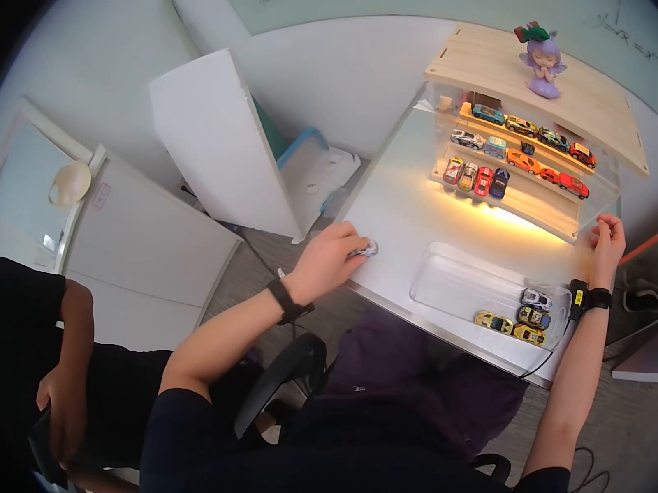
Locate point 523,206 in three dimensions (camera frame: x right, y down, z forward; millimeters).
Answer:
(361, -79, 367)

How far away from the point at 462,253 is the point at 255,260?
1246 mm

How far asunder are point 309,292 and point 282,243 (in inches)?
43.96

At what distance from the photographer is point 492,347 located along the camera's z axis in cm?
32.9

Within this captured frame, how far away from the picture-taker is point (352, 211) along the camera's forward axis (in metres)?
0.633

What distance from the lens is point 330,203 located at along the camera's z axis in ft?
4.599

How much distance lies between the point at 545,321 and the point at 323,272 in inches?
14.93

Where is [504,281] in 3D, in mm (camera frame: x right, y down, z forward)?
(295, 58, 350)

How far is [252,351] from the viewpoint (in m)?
1.119

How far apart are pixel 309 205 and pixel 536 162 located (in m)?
1.164

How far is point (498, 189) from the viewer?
37.6 cm

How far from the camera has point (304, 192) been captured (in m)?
1.387

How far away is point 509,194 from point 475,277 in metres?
0.176

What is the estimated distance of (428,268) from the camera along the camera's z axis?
412 mm

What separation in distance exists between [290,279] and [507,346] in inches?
14.77

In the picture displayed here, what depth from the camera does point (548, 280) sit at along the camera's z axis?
0.329 m

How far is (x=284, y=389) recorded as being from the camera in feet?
3.620

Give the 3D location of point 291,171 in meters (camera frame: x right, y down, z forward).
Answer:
(-0.221, -0.429, 1.395)
